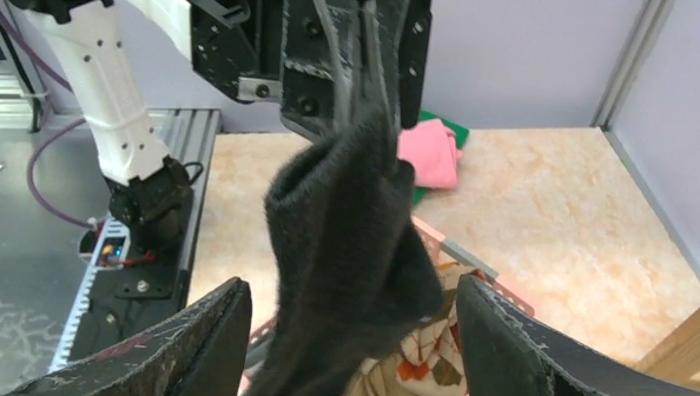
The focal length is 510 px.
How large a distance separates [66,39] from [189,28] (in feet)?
0.672

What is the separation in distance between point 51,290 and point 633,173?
90.8cm

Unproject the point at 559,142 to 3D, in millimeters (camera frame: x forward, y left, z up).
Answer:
(908, -378, 101)

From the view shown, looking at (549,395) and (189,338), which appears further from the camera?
(189,338)

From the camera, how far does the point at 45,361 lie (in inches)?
23.03

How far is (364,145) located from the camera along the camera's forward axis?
0.136 meters

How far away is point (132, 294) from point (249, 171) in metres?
0.269

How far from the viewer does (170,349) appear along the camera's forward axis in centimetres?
9.0

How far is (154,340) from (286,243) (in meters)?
0.037

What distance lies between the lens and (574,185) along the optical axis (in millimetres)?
828

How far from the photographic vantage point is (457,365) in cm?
54.4

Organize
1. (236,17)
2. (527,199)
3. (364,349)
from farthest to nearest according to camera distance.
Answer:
1. (527,199)
2. (236,17)
3. (364,349)

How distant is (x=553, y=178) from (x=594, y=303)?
0.810ft

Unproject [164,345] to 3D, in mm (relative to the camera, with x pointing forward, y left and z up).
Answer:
(92, 33, -27)

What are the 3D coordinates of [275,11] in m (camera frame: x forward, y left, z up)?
(0.211, 0.030, 0.076)

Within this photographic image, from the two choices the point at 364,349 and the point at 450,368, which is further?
the point at 450,368

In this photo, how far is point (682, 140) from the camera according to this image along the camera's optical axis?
77.9 cm

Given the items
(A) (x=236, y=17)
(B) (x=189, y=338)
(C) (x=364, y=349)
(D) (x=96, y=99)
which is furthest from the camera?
(D) (x=96, y=99)

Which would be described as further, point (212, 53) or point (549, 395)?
point (212, 53)

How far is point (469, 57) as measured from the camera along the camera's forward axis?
88.7cm

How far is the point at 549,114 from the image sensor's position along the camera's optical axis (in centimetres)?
98.5

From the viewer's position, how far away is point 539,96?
3.119ft

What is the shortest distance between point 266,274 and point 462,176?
35.9 centimetres
